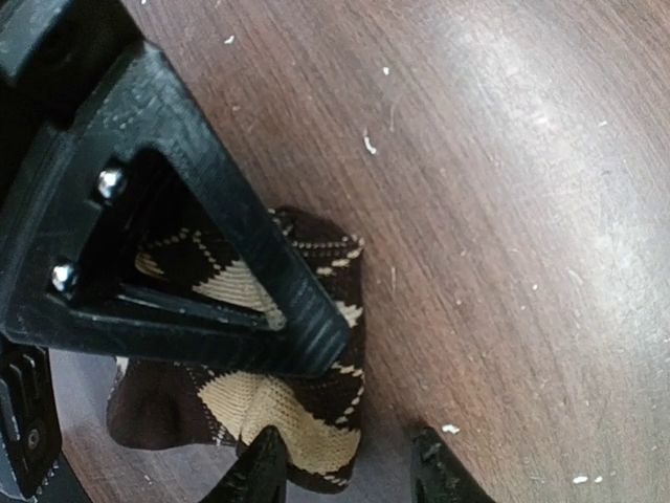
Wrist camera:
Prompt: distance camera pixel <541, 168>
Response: 8.1 cm

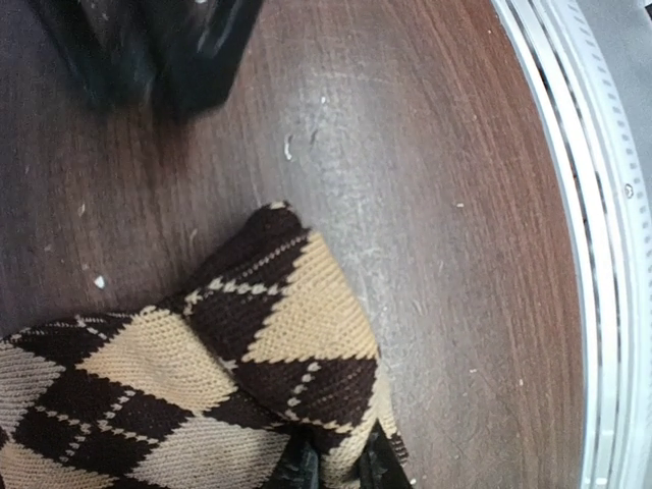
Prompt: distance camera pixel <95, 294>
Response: 8.2 cm

